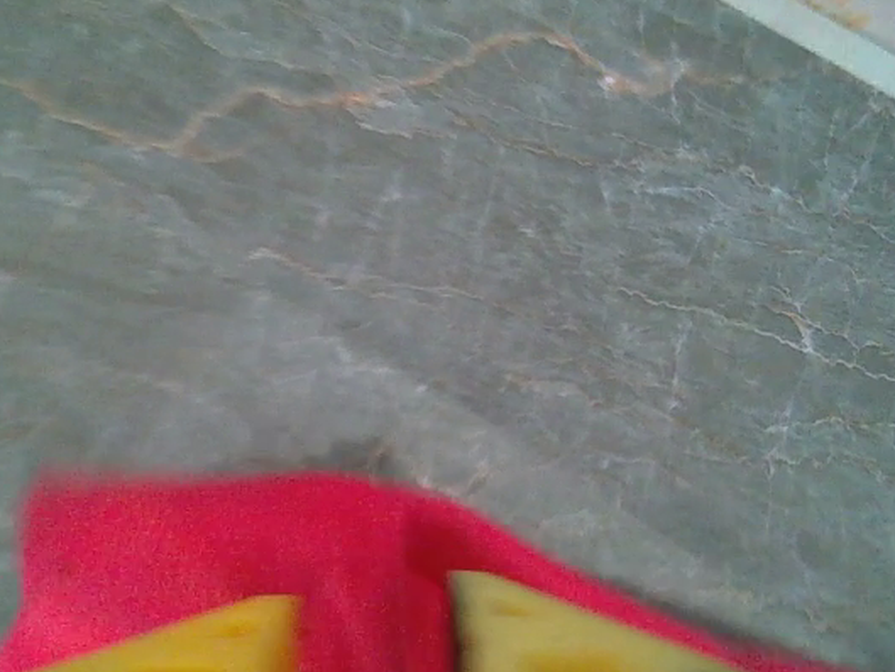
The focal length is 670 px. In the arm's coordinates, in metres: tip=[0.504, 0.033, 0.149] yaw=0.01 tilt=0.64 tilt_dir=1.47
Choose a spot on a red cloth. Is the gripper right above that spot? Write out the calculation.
Red cloth: pixel (126, 556)
Where the gripper would land: (342, 541)
Offset right in the image ≈ -0.069 m
Offset up in the image ≈ -0.004 m
Image right, in the arm's axes = (cos(yaw), sin(yaw)) = (cos(0.01), sin(0.01)) = (1.000, 0.010)
Image up, in the arm's axes = (-sin(yaw), cos(yaw)) = (-0.010, 1.000)
Move = offset right · image right + offset up · image up = -0.069 · (1.000, 0.010) + (-0.004) · (-0.010, 1.000) = (-0.069, -0.005) m
Target = tip + move = (0.504, 0.033) + (-0.069, -0.005) = (0.435, 0.028) m
Distance to move = √((-0.069)² + (-0.005)²) = 0.069 m
Lined up (within 0.02 m)? 0.069 ≥ 0.02, so no
